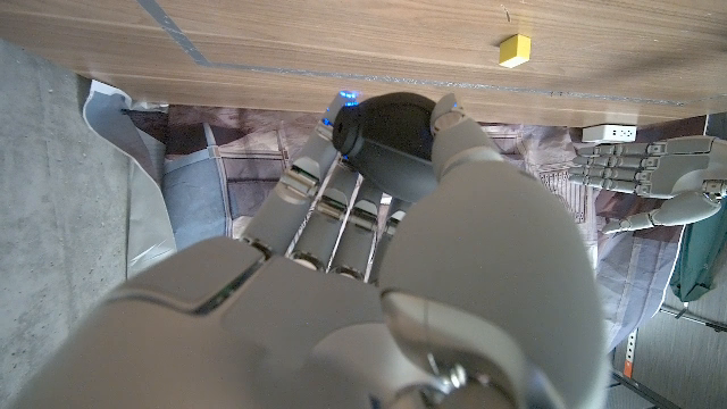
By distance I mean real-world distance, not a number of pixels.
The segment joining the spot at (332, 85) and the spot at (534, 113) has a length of 55 cm.
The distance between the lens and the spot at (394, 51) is 35 cm.
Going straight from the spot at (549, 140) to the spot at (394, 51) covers 75 cm.
